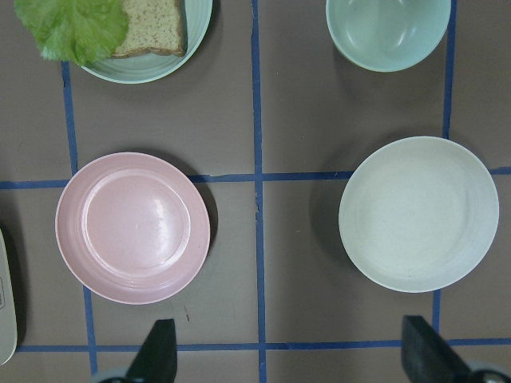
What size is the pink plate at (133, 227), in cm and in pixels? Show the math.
Physical size ≈ 20.2 cm
Opposite edges: (55, 228), (210, 228)
Size in the image = 210 − 55 = 155 px
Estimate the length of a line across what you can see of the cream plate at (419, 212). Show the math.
Physical size ≈ 20.1 cm
Opposite edges: (419, 136), (419, 292)
Size in the image = 292 − 136 = 156 px
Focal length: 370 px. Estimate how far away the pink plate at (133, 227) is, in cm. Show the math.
Distance from the camera = focal length × physical size / size in the image = 370 × 20.2 / 155 = 48.2 cm
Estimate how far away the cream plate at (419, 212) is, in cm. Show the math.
Distance from the camera = focal length × physical size / size in the image = 370 × 20.1 / 156 = 47.7 cm
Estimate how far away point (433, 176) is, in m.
0.475
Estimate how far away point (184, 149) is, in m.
0.483
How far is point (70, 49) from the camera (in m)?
0.427
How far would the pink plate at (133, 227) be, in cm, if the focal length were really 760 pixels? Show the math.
Distance from the camera = focal length × physical size / size in the image = 760 × 20.2 / 155 = 99.0 cm
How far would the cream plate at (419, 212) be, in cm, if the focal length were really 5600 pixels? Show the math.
Distance from the camera = focal length × physical size / size in the image = 5600 × 20.1 / 156 = 721.5 cm
